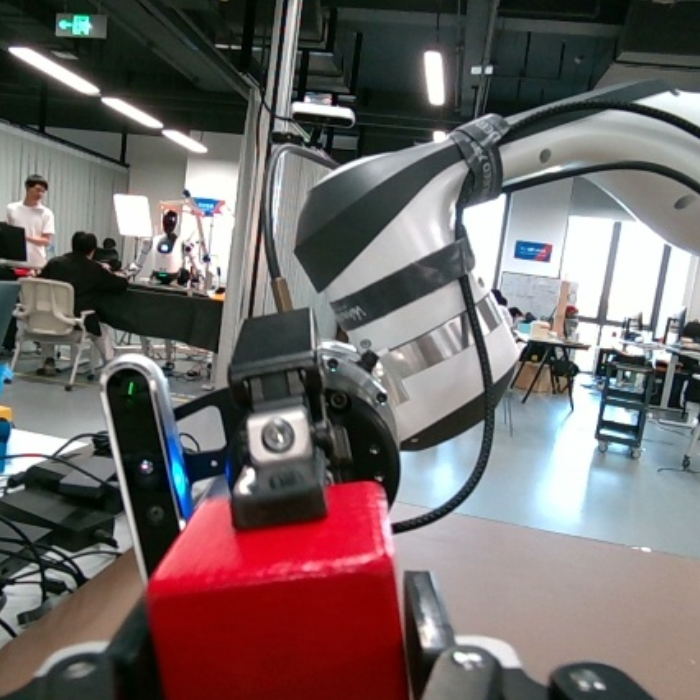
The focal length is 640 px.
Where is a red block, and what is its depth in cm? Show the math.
Pixel: (273, 621)
Edges: (155, 640), (398, 612)
Apparent span = sqrt((398 - 155)**2 + (640 - 612)**2) = 245 px
Real span ~ 4.8 cm
Distance = focal length * real span / apparent span = 640 * 4.8 / 245 = 12.5 cm
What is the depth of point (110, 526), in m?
1.023
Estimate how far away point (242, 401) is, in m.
0.172
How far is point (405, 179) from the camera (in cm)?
39.3
